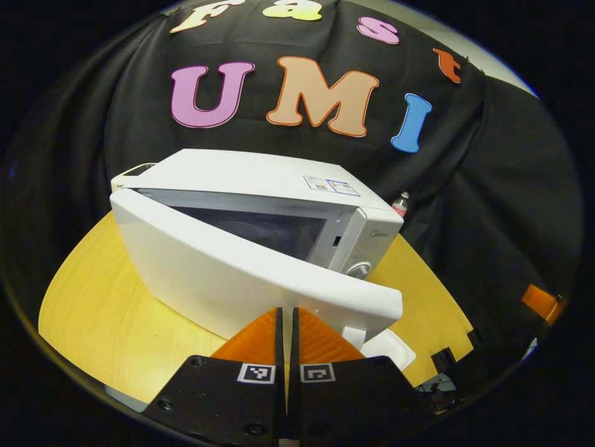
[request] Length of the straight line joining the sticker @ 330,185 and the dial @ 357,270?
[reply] around 0.159m
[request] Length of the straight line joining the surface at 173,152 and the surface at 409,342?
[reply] around 0.972m
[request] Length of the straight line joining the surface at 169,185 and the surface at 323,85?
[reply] around 0.592m
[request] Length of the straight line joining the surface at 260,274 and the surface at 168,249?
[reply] around 0.097m
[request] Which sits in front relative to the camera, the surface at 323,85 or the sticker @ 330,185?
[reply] the sticker @ 330,185
